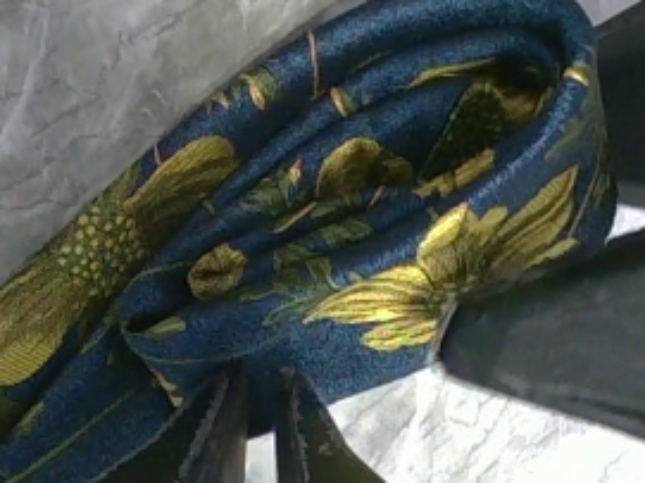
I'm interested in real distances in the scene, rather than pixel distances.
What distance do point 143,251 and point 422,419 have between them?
88 millimetres

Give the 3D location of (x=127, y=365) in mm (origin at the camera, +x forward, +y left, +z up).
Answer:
(136, 29, -18)

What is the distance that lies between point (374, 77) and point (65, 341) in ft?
0.20

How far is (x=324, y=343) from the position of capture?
0.14 meters

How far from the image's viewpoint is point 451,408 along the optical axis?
0.21 metres

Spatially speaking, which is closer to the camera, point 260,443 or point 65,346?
point 65,346

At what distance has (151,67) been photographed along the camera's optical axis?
13.5 cm

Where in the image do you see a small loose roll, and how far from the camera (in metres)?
(322, 215), 0.141 metres

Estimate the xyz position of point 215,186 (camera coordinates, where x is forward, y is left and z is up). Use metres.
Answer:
(0.144, 0.017, 0.008)

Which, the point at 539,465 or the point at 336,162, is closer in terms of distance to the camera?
the point at 336,162

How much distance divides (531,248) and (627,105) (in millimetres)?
43

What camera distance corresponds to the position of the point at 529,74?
0.15 m

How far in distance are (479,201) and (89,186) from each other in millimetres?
56

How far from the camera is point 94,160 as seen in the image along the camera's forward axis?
0.13 meters

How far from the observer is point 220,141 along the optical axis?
142 mm

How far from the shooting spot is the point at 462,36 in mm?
147

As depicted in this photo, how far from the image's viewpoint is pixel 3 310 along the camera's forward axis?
0.13 meters

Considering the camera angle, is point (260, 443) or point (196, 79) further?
point (260, 443)
